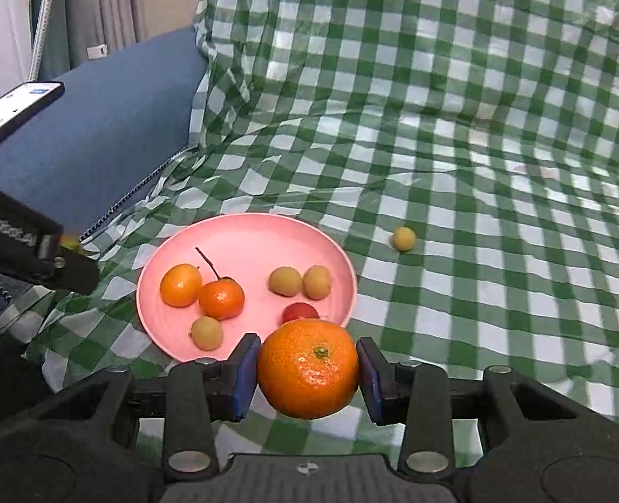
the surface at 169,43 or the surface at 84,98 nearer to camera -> The surface at 84,98.
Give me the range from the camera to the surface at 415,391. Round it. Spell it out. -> Eight centimetres.
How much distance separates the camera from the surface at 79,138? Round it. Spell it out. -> Thirty-seven centimetres.
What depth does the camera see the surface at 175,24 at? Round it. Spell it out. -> Ninety-five centimetres.
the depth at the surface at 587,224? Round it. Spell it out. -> Forty-eight centimetres.
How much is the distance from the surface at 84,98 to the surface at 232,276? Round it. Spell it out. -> Twenty-seven centimetres.
